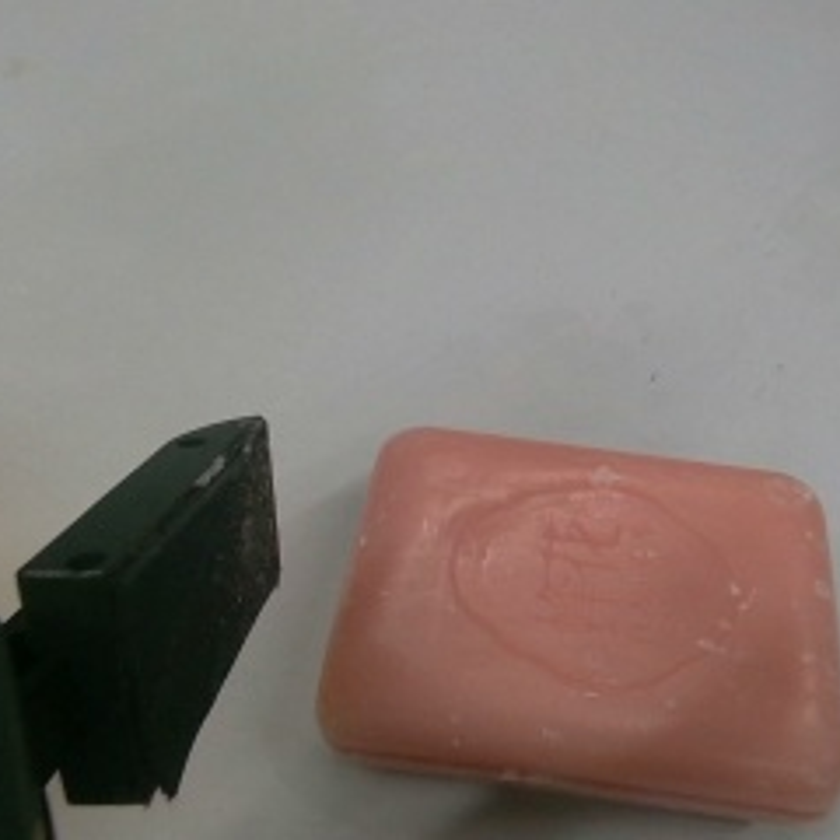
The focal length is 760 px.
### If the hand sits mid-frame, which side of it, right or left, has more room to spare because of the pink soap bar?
left

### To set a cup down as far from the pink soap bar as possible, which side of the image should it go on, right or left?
left

